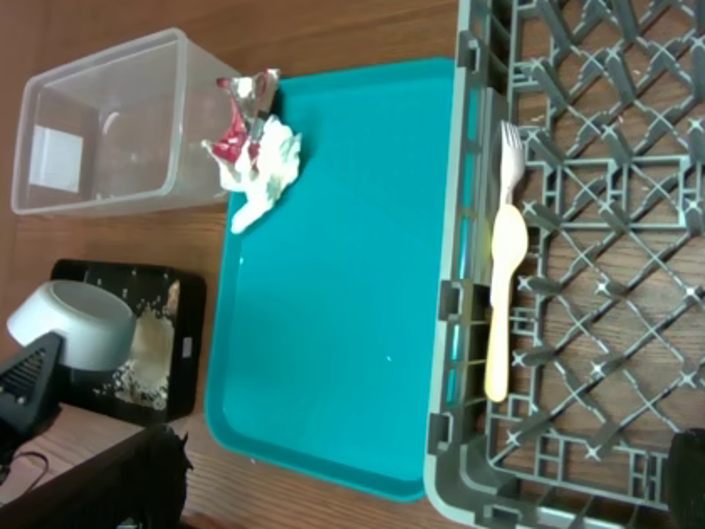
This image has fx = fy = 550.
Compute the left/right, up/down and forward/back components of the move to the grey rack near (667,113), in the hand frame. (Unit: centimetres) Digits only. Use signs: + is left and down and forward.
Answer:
[-17.8, 0.0, 33.9]
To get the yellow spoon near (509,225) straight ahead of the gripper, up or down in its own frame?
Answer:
down
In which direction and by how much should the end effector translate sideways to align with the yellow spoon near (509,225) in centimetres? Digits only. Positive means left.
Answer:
-6.4
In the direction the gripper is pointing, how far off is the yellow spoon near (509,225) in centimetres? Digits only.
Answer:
32.5
